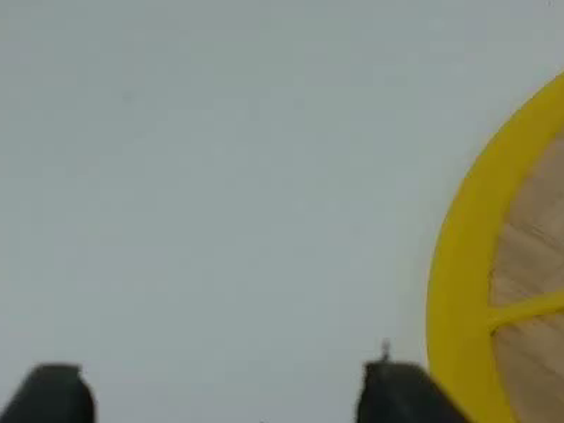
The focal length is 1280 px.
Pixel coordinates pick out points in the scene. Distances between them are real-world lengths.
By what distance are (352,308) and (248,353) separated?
0.027 metres

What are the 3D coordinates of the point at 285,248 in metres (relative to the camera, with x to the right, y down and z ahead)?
(0.001, 0.009, 0.327)

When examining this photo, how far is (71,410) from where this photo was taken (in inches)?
4.08

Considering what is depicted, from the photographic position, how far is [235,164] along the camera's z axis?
0.356 metres

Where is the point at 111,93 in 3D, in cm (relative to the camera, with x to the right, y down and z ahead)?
(-5.2, -3.6, 39.2)

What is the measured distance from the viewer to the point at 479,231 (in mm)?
299

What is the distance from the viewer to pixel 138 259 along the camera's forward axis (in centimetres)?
33.4

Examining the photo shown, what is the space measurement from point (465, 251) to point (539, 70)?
8.9 centimetres

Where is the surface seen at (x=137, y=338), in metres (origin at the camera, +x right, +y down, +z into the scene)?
(-0.035, 0.031, 0.313)

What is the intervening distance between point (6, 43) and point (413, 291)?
0.185 m

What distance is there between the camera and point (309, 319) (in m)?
0.308

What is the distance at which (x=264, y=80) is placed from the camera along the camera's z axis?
0.383 meters

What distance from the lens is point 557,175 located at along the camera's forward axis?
308 mm

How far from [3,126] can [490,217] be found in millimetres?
162

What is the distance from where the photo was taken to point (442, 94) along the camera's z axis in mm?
364

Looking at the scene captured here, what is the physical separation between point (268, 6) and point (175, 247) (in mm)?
111

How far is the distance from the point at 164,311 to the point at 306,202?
49 mm

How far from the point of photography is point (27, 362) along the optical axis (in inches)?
12.31
